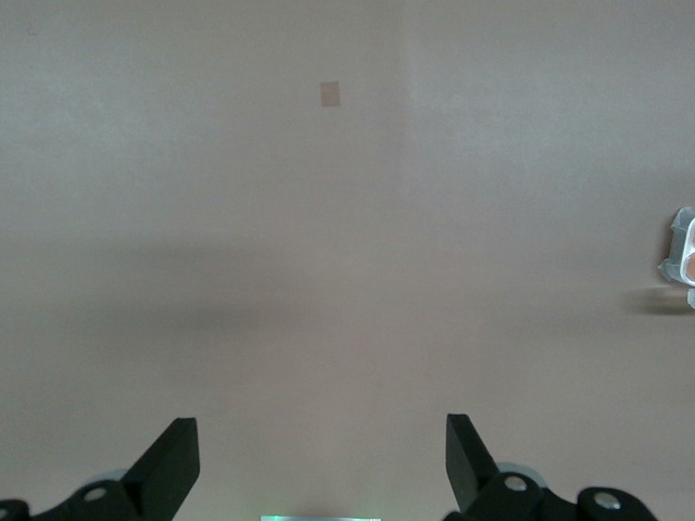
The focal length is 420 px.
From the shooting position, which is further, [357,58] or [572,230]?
[572,230]

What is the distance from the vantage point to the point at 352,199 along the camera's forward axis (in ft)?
1.850

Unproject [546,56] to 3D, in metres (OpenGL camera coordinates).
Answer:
(0.249, 0.265, -0.531)

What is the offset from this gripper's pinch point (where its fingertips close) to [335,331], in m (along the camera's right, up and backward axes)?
(-0.012, -0.032, -0.437)

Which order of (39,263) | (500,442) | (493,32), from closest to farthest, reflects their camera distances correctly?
(493,32) → (39,263) → (500,442)

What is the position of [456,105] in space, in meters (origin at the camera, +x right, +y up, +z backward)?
(0.137, 0.206, -0.542)

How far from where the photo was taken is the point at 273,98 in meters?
0.536

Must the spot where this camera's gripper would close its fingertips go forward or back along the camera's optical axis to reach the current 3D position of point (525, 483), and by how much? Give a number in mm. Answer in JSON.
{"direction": "back", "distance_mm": 63}

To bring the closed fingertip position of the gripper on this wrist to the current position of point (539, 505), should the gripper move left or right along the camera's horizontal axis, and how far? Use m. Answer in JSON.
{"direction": "right", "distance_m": 0.054}

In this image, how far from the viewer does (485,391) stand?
62.4 cm

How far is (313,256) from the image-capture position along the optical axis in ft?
1.900

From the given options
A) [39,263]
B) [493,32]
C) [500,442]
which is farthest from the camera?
[500,442]

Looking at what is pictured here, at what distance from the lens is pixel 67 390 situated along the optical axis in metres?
0.614

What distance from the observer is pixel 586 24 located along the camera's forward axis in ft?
1.718

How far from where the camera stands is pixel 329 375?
0.615m

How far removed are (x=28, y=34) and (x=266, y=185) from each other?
33.9 cm

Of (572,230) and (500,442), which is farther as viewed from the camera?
(500,442)

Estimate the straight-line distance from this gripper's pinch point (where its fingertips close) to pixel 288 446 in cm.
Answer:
52.7

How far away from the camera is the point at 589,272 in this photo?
0.590 meters

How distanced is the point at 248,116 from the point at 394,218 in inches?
9.16

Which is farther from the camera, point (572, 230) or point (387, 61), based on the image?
point (572, 230)

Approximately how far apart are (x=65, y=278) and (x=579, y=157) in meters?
0.720

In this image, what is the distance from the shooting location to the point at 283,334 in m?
0.601

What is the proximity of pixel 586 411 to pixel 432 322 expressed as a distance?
282 mm

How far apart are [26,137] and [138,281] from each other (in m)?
0.230

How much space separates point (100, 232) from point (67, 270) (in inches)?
2.90

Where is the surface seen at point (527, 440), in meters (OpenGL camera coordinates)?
(0.271, -0.269, -0.642)
